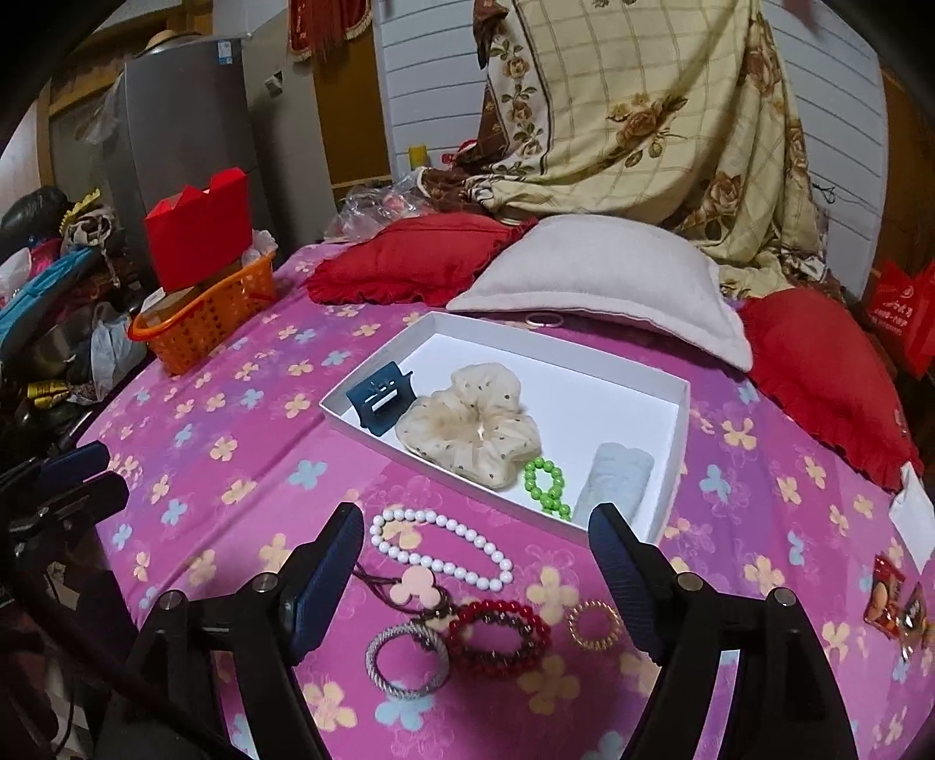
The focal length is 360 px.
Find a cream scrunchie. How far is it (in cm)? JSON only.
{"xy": [470, 429], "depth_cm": 31.9}
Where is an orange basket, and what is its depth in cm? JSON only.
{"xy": [204, 322], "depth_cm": 48.9}
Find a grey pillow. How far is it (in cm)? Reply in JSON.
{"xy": [608, 274], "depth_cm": 42.0}
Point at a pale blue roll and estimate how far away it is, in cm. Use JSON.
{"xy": [616, 477], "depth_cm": 25.7}
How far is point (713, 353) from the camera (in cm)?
37.0
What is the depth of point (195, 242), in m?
0.42
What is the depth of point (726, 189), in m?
0.59
